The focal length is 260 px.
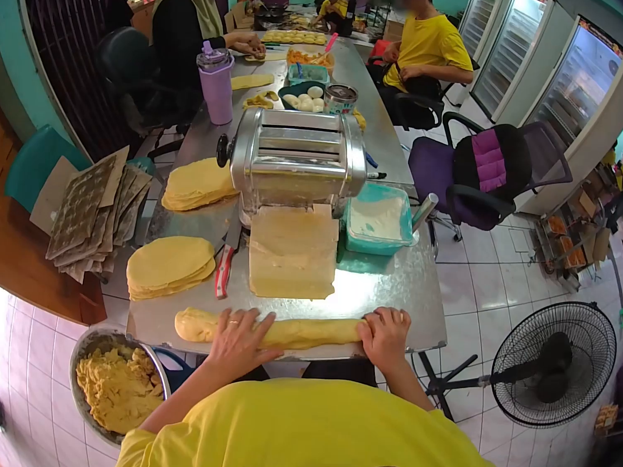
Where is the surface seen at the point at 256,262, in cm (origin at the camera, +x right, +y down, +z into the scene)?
(-10.8, 5.6, 49.2)

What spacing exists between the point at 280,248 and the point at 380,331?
248 millimetres

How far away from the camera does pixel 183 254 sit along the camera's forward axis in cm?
46.5

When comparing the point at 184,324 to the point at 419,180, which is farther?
the point at 419,180

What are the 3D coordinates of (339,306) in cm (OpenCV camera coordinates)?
(5.8, 14.8, 50.3)

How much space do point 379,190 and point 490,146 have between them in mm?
835

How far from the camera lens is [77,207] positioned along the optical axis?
596 millimetres

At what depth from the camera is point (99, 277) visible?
0.932 m

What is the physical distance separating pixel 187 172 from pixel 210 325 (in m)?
0.362

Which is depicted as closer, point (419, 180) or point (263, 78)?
point (263, 78)

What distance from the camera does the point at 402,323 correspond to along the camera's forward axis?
1.488ft

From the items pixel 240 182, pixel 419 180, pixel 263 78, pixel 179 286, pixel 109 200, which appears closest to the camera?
pixel 240 182

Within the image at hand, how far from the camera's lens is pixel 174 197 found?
0.535m

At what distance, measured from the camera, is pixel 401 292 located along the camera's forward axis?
1.730 ft

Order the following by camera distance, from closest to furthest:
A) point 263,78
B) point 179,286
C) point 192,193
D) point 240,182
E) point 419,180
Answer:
point 240,182 < point 179,286 < point 192,193 < point 263,78 < point 419,180

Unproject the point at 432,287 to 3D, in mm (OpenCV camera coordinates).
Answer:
(283, 127, 539)

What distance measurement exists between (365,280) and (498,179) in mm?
749

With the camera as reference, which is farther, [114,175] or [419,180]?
[419,180]

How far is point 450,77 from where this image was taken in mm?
913

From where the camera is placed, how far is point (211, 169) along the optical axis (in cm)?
56.5

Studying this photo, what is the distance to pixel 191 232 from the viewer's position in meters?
0.532

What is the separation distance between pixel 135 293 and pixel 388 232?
57.6cm

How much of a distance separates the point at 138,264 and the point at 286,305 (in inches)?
12.69
